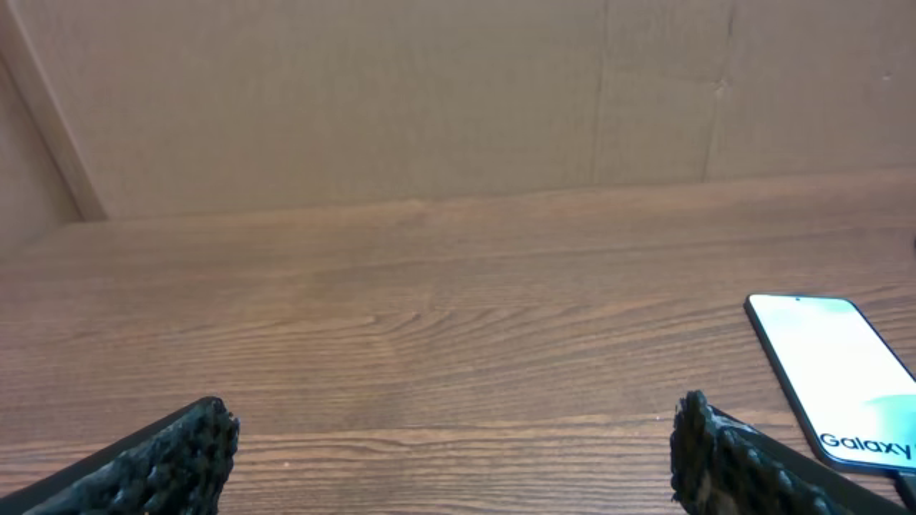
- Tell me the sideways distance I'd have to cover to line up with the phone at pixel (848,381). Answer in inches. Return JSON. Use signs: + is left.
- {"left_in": -9.5}
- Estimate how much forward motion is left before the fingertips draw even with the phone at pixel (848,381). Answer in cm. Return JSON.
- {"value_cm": 15.4}
